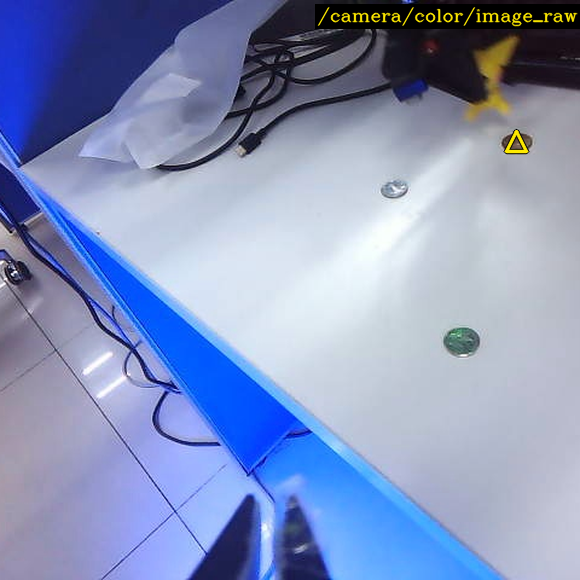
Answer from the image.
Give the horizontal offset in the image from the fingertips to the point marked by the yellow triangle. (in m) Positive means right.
0.142

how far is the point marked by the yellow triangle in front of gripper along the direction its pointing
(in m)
0.334

